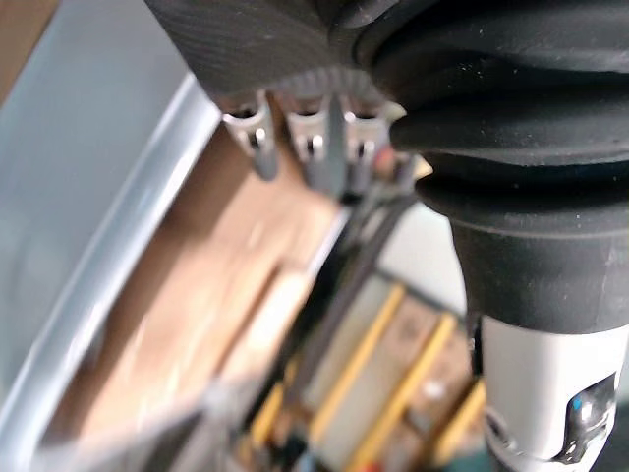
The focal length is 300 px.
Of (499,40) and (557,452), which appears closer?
(499,40)

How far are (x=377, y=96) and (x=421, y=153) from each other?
5.8cm

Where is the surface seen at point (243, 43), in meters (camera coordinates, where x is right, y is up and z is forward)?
(-0.021, 0.052, 0.077)

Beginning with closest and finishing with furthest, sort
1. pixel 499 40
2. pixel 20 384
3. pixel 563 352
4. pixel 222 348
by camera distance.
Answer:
pixel 499 40 < pixel 563 352 < pixel 20 384 < pixel 222 348

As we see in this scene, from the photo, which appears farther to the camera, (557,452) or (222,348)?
(222,348)

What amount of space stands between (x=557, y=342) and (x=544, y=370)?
11 mm

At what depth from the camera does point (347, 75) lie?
0.314 ft

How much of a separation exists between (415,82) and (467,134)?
0.017 meters

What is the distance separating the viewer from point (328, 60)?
0.083 meters

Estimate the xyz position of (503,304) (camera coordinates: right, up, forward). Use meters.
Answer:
(0.043, -0.014, 0.071)

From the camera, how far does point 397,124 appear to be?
6.9 centimetres

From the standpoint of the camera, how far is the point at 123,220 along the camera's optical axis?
0.182 meters

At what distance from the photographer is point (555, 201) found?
55 millimetres

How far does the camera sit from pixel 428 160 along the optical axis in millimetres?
75

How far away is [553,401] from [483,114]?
7.4cm

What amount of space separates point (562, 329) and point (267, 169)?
0.150 metres

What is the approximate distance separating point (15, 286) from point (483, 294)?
1.020ft

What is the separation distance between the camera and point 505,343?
0.076m

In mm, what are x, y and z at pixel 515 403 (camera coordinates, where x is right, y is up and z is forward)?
(54, -44, 84)

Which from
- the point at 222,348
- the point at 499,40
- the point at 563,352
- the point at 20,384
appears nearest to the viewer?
the point at 499,40

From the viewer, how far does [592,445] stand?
0.082 meters

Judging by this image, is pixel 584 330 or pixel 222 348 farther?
pixel 222 348

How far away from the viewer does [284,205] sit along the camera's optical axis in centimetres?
30.3
